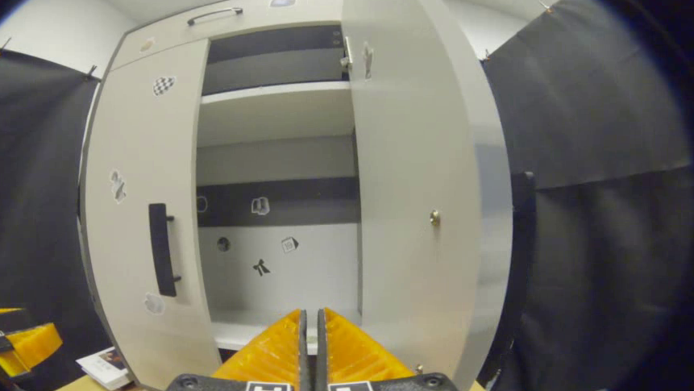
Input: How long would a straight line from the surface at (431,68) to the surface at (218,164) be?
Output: 63.9 cm
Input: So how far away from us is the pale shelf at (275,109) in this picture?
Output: 41.3 cm
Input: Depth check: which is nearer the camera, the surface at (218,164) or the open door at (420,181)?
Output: the open door at (420,181)
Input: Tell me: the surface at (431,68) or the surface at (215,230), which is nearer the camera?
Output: the surface at (431,68)
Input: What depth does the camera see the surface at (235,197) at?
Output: 61.6 cm
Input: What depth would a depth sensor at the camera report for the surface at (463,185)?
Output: 8.7 cm
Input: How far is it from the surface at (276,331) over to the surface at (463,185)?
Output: 10.8 cm
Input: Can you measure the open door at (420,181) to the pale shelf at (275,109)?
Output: 36.1 cm
